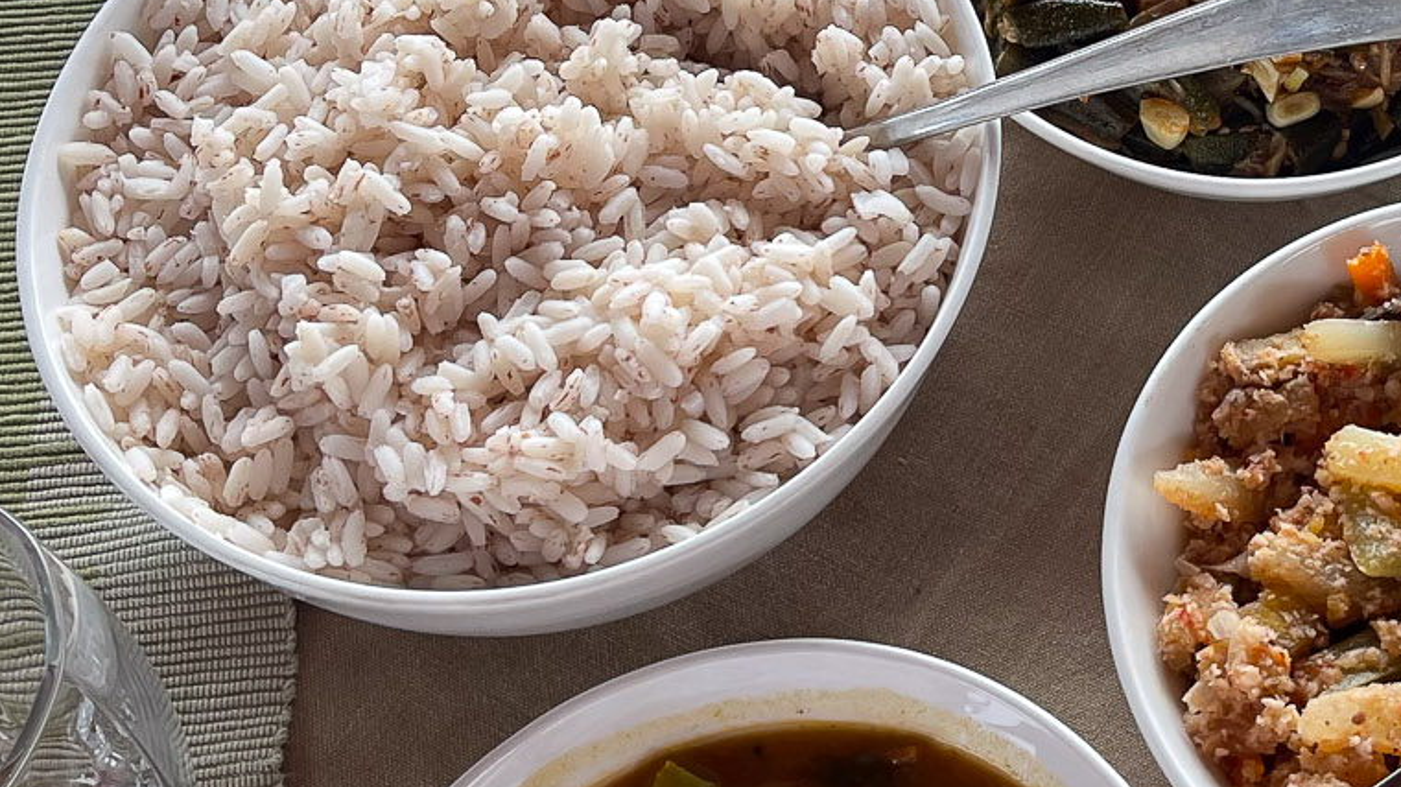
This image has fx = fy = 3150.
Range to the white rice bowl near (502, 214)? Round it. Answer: 61 centimetres.
